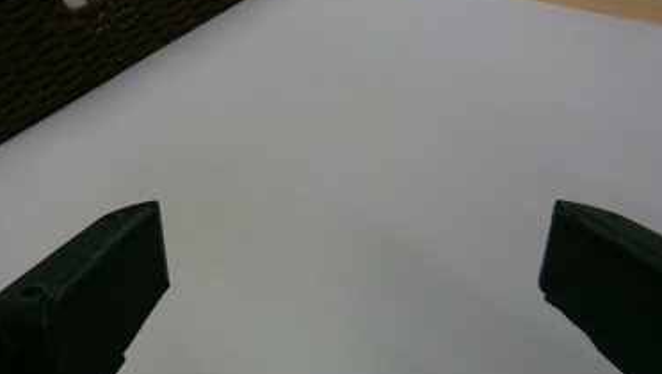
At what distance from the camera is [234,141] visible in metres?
0.299

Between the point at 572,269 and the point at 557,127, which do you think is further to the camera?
the point at 557,127

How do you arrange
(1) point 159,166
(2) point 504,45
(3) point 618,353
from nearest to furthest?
(3) point 618,353, (1) point 159,166, (2) point 504,45

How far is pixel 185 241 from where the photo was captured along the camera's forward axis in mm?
245

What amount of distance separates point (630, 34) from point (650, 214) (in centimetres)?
16.9

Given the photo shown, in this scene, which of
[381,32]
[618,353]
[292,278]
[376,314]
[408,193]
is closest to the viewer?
[618,353]

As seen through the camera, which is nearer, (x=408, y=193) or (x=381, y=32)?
(x=408, y=193)

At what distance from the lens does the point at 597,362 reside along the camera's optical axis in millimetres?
167

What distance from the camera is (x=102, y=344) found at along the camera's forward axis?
67 mm

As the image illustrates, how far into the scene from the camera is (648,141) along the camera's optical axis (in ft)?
0.767

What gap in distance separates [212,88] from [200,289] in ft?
0.664

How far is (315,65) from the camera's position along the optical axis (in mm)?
346

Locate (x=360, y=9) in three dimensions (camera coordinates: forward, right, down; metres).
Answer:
(0.394, 0.029, -0.181)

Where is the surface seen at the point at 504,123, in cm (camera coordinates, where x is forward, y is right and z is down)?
(26.2, 11.6, -4.2)

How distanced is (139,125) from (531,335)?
0.328 m

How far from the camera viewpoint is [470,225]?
0.716 feet

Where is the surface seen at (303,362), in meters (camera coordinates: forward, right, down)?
(0.186, -0.013, 0.085)

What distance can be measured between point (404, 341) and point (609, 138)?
178 mm

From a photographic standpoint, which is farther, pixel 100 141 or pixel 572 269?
pixel 100 141

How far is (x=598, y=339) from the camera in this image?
81 mm

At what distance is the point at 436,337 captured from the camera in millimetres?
184

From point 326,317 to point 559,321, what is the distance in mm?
108

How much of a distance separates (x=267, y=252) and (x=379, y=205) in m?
0.073
